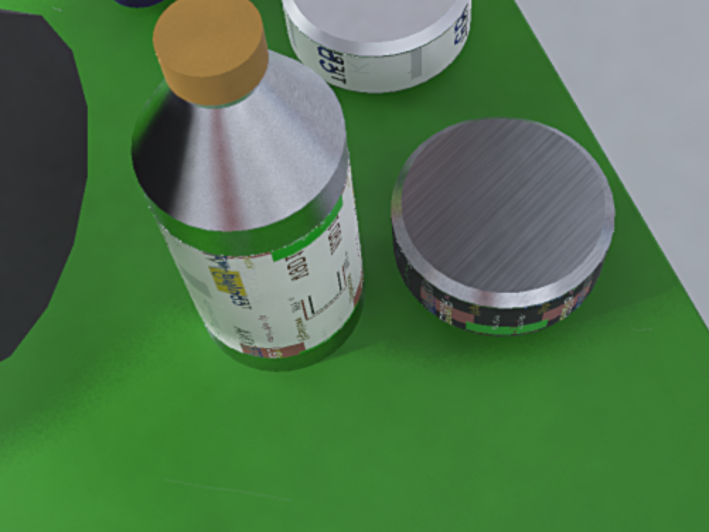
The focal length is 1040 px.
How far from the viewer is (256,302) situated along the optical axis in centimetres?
35.3

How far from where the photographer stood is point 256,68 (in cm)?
28.0

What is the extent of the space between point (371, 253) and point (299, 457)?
0.090 meters

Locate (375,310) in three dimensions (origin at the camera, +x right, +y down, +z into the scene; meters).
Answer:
(0.008, 0.018, 0.420)

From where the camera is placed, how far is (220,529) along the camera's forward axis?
0.385 meters

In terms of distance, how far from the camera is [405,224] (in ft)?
1.304

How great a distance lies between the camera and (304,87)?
0.310 m

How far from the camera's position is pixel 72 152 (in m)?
0.337

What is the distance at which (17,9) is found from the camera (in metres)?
0.505

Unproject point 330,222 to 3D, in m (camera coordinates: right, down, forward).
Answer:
(-0.008, -0.014, 0.333)

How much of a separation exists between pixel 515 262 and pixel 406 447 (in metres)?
0.080

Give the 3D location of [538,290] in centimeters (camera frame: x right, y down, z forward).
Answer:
(6.7, 0.9, 38.2)

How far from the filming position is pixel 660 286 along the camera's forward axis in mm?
418

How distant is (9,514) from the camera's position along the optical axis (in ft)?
1.286
